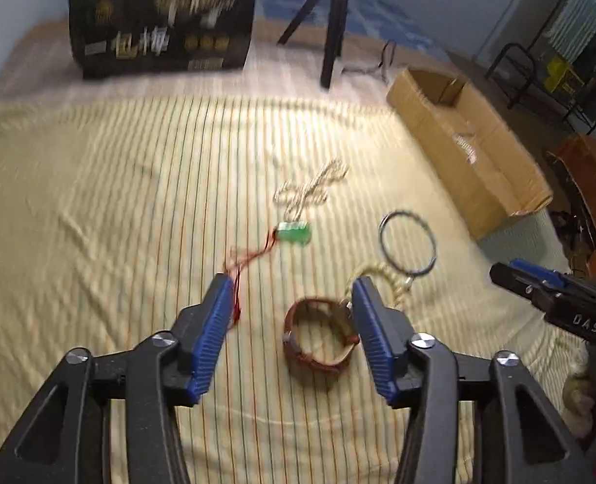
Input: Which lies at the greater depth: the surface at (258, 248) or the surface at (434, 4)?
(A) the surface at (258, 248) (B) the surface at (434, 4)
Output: (B) the surface at (434, 4)
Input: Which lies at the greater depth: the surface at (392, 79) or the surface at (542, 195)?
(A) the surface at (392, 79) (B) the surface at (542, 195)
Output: (A) the surface at (392, 79)
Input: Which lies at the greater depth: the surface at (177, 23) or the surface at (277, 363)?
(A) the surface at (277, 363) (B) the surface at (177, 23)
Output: (B) the surface at (177, 23)
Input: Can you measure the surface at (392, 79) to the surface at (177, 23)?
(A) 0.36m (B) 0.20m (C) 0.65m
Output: (A) 0.36m
